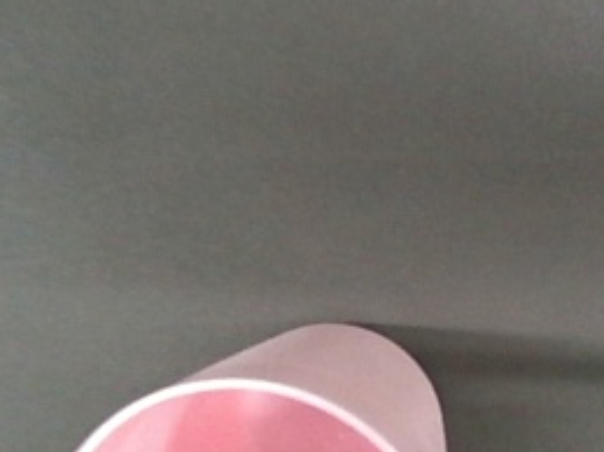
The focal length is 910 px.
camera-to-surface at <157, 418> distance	19.4cm
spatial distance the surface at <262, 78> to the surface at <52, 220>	7.0cm
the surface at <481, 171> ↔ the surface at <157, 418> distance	9.9cm
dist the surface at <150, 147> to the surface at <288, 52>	4.5cm
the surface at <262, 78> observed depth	24.0cm
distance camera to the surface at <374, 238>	23.8cm
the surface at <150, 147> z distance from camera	24.9cm
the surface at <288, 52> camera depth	23.8cm
